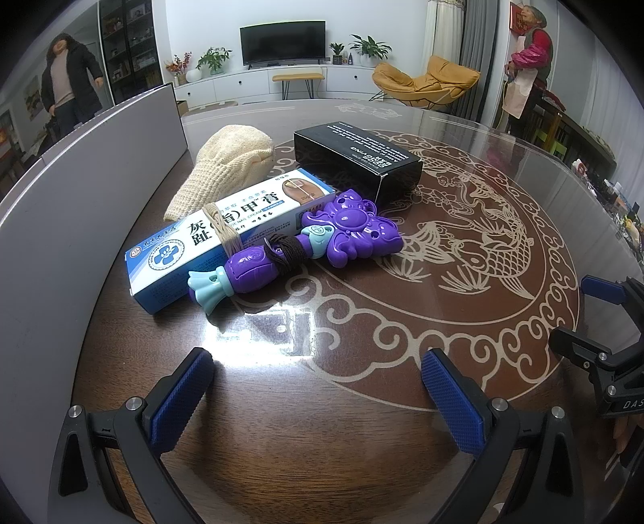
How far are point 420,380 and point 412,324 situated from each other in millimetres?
31

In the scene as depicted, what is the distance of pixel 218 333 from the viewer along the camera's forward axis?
0.122m

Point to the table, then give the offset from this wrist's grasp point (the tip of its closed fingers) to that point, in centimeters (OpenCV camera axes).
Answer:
[362, 424], offset (2.1, 3.2, -3.6)

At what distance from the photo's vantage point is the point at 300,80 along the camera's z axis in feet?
6.731

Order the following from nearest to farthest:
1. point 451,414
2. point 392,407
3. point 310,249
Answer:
point 451,414 → point 392,407 → point 310,249

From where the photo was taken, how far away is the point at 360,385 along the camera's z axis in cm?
10.6

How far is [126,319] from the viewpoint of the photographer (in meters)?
0.125

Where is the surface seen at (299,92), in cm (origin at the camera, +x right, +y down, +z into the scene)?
(-17.6, -198.5, 217.0)

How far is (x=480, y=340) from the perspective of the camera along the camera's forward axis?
115mm

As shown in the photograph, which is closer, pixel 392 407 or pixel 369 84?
pixel 392 407

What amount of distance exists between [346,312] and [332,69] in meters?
2.900

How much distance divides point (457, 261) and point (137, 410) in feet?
0.623

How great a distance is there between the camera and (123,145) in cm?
14.6

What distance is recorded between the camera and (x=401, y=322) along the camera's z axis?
0.125 metres

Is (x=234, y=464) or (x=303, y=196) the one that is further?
(x=303, y=196)

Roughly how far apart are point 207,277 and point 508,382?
0.178 m

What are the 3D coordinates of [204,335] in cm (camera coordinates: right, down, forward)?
(-6.0, 3.3, 12.1)

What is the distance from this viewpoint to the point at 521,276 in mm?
141
